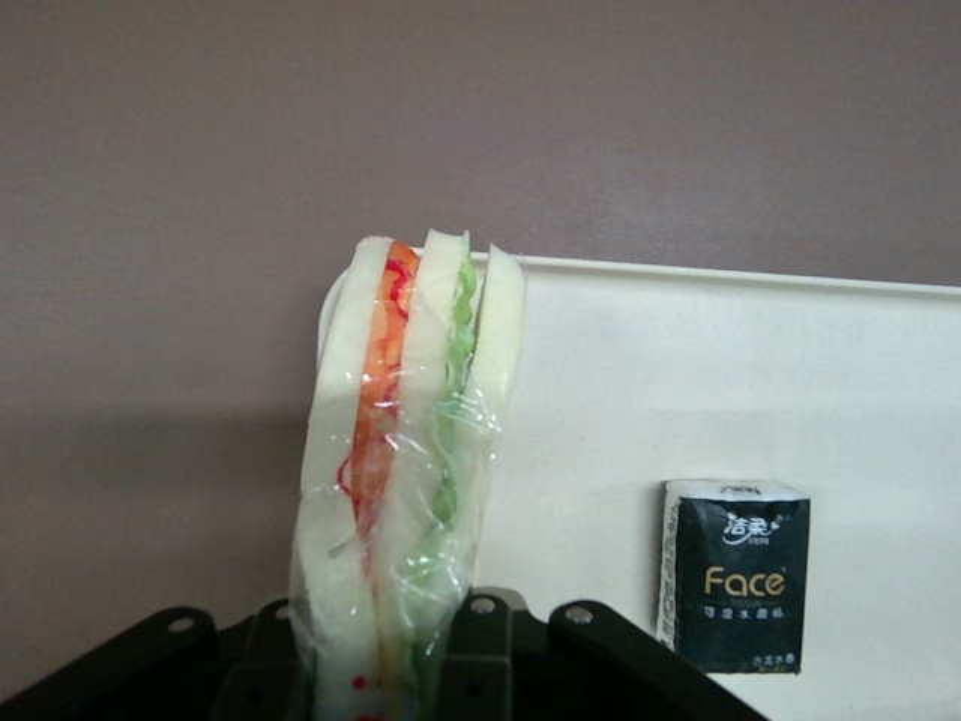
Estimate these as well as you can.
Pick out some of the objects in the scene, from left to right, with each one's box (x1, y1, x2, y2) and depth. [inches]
- white tray: [476, 257, 961, 721], 10.2 in
- black tissue packet: [658, 481, 811, 673], 9.8 in

